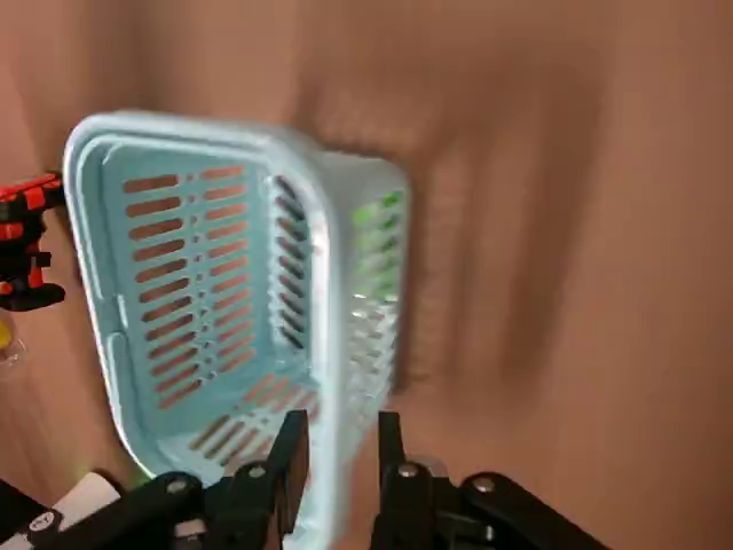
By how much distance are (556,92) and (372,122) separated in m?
0.149

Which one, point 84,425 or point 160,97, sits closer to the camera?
point 160,97

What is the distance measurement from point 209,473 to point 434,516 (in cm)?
36.6

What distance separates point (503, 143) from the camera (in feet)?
1.126

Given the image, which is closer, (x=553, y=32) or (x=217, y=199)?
(x=553, y=32)

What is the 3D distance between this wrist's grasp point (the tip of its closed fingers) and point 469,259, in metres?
0.260

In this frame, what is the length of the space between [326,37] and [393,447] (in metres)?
0.366

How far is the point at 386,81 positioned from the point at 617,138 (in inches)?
7.22

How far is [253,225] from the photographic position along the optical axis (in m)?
0.463

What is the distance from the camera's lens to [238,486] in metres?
0.102

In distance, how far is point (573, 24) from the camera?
0.298 metres

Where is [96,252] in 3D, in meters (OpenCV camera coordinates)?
(-0.208, -0.019, 0.337)

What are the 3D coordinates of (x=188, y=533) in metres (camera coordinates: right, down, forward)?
(-0.037, 0.052, 0.090)

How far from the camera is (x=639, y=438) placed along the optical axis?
14.42 inches

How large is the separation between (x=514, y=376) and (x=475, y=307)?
7.3cm

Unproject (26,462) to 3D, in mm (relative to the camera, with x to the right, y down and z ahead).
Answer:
(-838, 455, 1082)

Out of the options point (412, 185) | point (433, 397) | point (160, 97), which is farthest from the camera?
point (160, 97)

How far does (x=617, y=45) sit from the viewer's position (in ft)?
0.954

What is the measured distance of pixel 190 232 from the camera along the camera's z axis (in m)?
0.400

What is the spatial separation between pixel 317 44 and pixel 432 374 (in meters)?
0.325

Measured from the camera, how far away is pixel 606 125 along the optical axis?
1.010 ft

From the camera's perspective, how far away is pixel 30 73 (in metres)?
0.588

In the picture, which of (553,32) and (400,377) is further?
(400,377)

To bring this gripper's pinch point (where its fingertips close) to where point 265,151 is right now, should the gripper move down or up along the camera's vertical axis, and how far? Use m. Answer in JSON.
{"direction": "up", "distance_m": 0.119}

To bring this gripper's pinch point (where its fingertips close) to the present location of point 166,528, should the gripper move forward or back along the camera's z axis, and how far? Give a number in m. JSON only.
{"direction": "back", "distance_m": 0.059}

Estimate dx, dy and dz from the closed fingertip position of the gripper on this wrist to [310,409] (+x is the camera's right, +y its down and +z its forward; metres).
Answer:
(-0.052, 0.086, 0.313)

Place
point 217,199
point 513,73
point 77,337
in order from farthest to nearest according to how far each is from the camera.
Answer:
1. point 77,337
2. point 217,199
3. point 513,73
